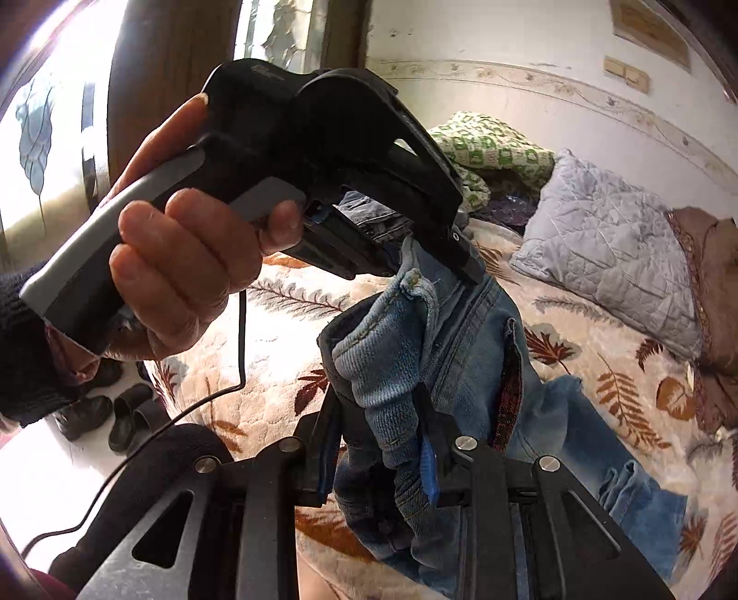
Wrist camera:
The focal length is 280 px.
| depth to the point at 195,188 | 68mm |
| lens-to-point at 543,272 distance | 498mm |
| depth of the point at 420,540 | 109mm |
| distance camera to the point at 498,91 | 702mm |
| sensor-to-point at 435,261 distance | 140mm |
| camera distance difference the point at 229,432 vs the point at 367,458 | 106mm |
